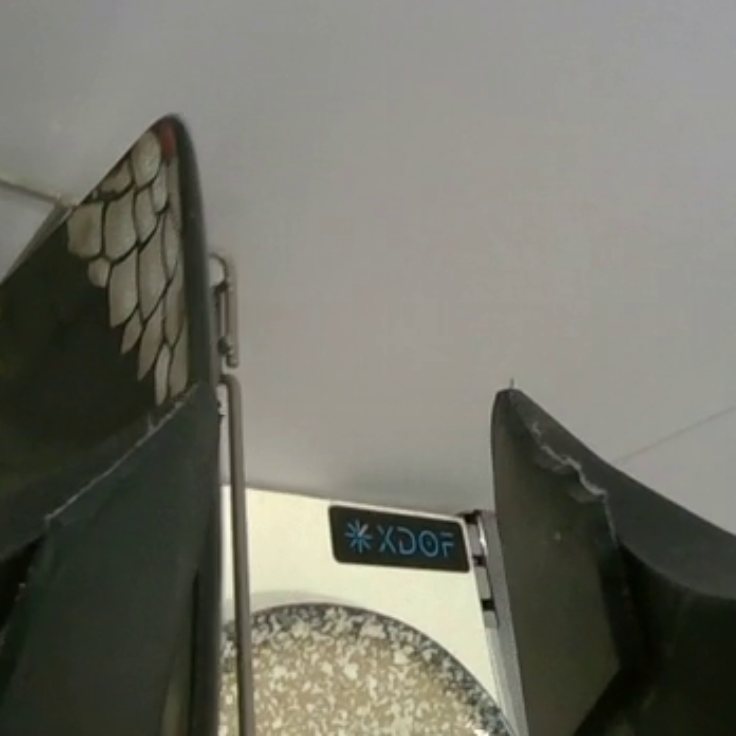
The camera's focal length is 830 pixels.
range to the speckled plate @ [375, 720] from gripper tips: 338 millimeters
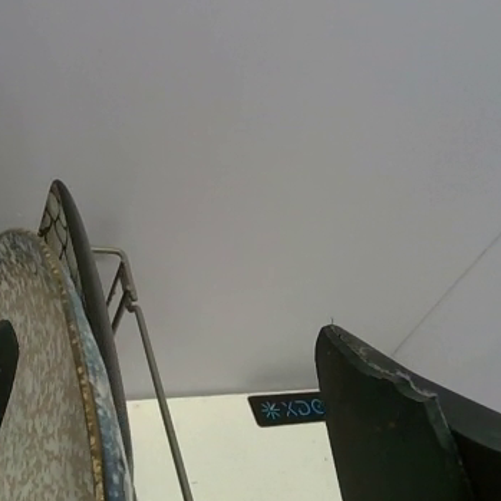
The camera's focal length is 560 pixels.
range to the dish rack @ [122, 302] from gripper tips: 226 millimeters
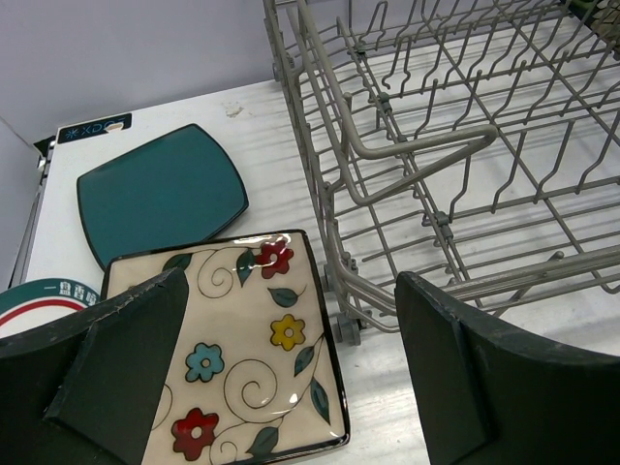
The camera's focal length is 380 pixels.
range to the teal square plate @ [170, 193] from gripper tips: 343 millimeters
